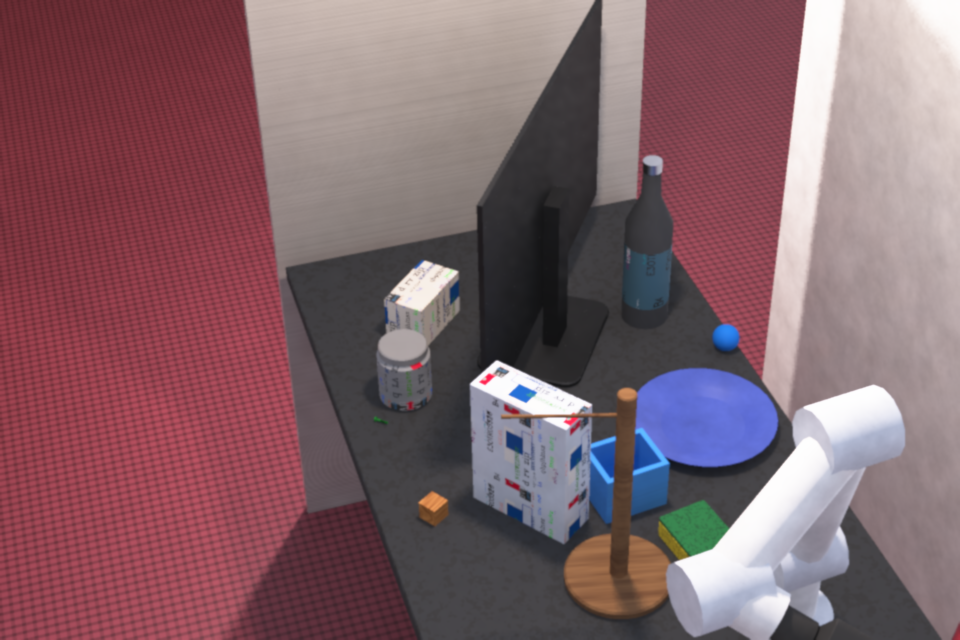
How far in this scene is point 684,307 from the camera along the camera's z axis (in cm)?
265.3

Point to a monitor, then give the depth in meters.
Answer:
(540,226), 2.414 meters

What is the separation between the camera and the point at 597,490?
226.6 centimetres

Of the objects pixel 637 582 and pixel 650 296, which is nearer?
pixel 637 582

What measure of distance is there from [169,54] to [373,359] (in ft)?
7.660

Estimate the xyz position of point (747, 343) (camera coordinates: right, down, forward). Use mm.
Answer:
(592, 52, 3548)

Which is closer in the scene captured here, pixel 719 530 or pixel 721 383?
pixel 719 530

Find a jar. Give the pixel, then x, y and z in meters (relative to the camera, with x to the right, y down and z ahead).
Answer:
[404, 370], at (-0.114, 0.076, 2.409)

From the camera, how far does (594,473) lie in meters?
2.259

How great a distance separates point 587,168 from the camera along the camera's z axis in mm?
2660

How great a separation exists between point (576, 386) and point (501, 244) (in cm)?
37.8

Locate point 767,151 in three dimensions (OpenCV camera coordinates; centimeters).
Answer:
(74.6, -43.7, 415.7)

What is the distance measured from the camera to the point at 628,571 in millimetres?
2180

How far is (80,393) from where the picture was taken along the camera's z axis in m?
3.461

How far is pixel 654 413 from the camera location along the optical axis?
2438mm

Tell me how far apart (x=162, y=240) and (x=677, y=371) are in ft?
5.889

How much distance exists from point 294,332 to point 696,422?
2.674 ft

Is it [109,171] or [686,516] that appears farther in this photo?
[109,171]

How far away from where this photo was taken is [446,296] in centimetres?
259.5
